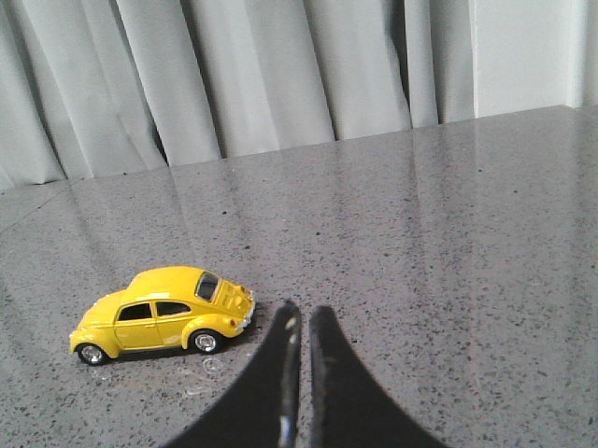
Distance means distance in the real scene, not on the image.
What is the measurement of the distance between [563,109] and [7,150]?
30.32 inches

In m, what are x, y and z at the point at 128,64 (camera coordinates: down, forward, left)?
(-0.197, 0.607, 0.229)

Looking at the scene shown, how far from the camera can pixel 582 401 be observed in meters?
0.192

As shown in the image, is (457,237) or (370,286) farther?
(457,237)

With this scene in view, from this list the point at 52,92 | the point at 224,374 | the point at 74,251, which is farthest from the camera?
the point at 52,92

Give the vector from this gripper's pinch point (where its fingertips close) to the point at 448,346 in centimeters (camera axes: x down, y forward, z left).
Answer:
(3.6, 11.8, -7.4)

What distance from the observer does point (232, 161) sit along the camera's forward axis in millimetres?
634

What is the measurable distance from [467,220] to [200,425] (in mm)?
321

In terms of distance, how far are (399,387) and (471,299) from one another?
3.16 inches

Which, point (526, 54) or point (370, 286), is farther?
point (526, 54)

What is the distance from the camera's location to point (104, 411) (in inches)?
9.31

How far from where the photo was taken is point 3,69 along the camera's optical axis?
0.631m

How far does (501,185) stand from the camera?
405 mm

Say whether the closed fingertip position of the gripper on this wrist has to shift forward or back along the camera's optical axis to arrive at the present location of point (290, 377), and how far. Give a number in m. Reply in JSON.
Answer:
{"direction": "back", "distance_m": 0.031}

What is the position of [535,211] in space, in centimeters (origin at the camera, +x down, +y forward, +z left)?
(-0.2, 35.0, -17.7)

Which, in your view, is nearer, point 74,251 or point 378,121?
point 74,251

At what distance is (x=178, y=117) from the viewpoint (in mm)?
635

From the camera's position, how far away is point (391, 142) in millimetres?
588

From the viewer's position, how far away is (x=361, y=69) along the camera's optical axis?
1.991 feet

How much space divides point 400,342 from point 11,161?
0.672 m

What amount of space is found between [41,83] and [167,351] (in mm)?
547

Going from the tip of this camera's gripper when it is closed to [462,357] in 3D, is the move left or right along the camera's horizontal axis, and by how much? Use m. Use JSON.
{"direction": "right", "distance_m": 0.078}

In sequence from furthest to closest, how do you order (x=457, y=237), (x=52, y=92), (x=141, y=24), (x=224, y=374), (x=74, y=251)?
(x=52, y=92), (x=141, y=24), (x=74, y=251), (x=457, y=237), (x=224, y=374)

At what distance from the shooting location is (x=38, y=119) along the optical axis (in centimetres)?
66.6

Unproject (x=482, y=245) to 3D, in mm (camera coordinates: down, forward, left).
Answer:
(22, 318, -125)

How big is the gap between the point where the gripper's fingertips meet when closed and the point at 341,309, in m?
0.167
